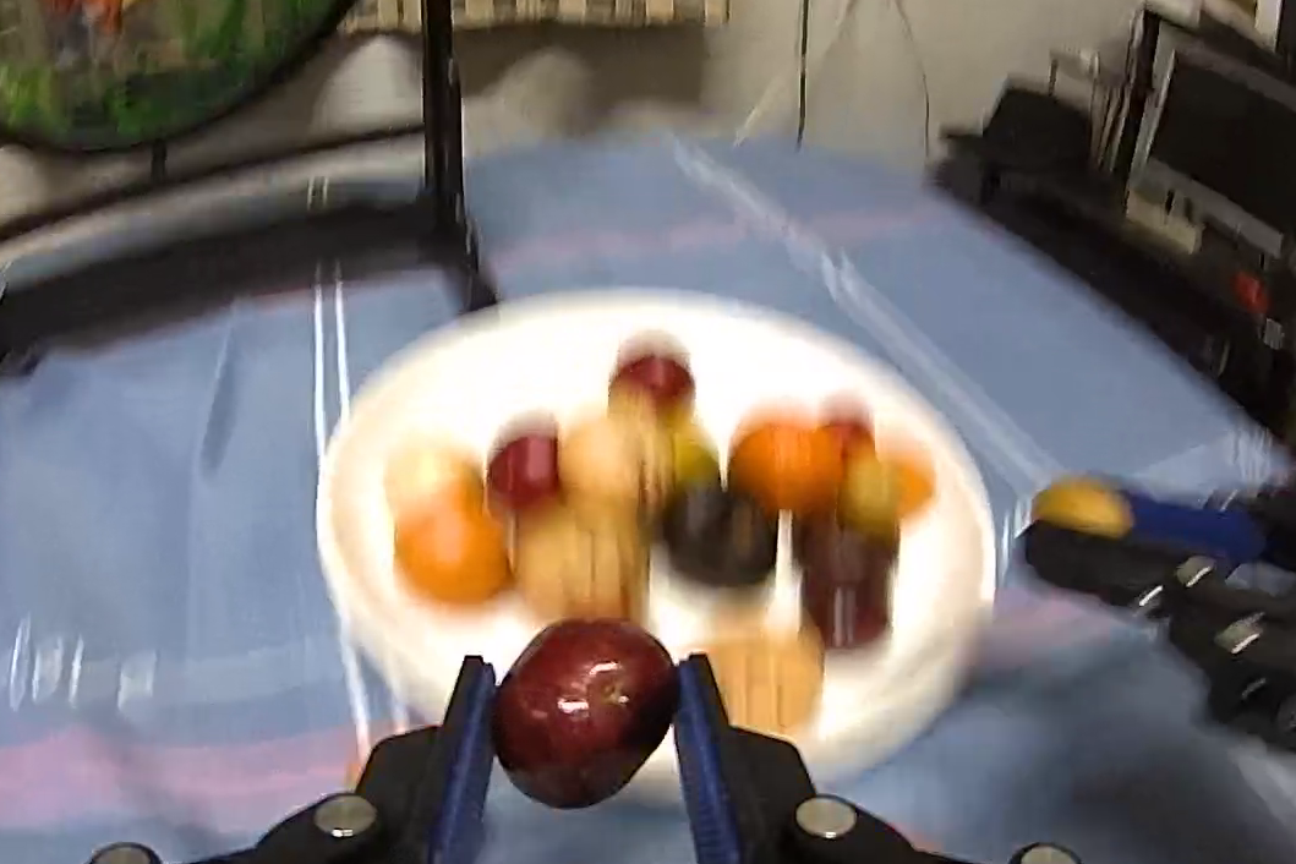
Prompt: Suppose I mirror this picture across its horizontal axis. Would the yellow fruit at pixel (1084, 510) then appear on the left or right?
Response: right

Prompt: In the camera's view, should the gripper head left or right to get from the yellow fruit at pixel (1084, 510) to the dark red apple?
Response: left

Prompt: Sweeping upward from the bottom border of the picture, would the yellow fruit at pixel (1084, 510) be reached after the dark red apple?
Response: yes

